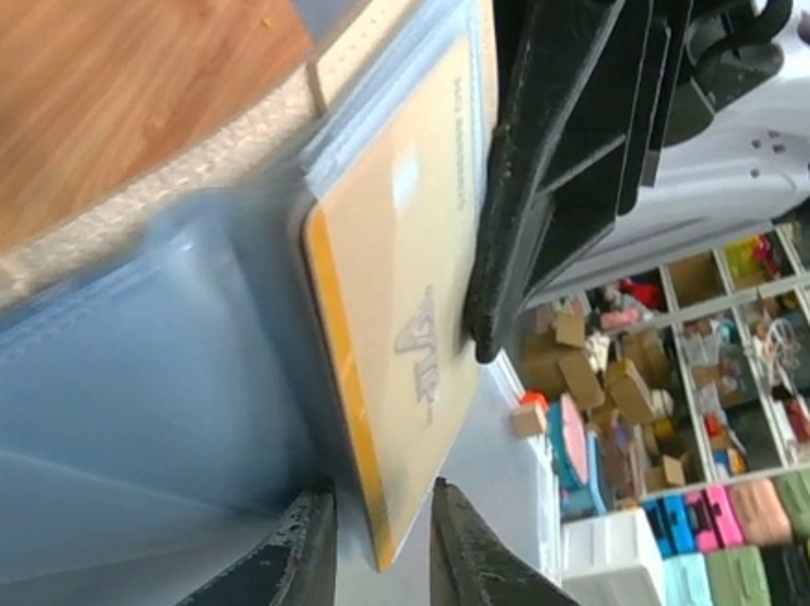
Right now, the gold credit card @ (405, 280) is 4.0 cm from the gripper tips.
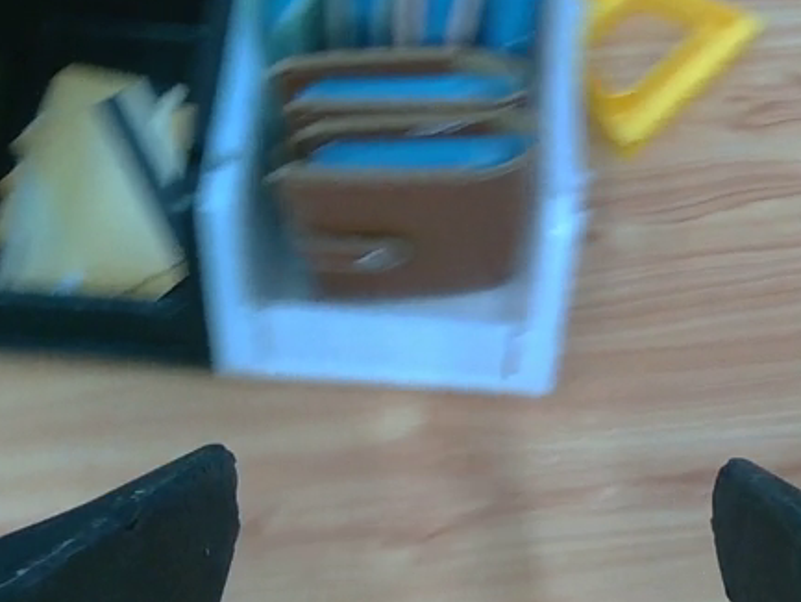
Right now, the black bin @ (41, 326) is 20.2 cm from the gripper tips.
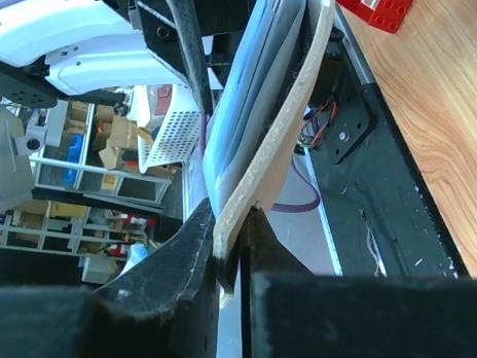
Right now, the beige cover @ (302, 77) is 5.6 cm from the gripper tips.
